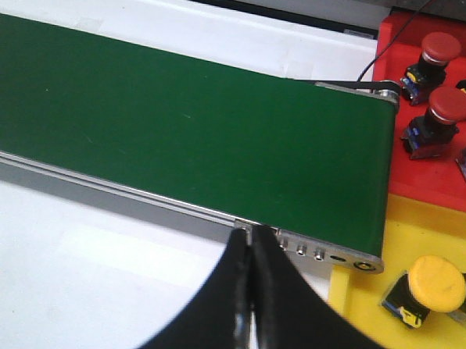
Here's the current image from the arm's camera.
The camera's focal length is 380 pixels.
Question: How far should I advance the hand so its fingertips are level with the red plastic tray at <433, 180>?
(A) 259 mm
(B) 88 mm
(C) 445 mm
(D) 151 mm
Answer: A

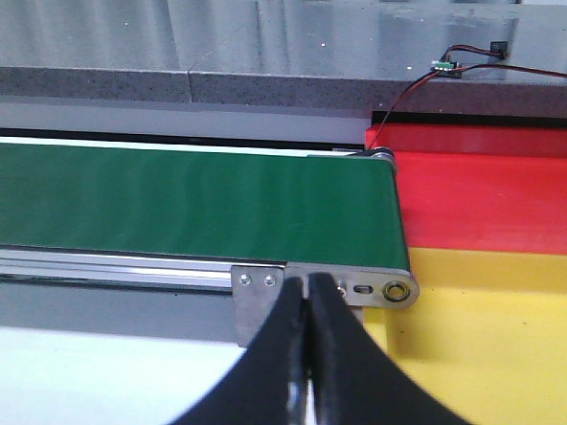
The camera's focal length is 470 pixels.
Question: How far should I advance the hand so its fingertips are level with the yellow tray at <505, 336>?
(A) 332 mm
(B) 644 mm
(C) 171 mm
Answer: C

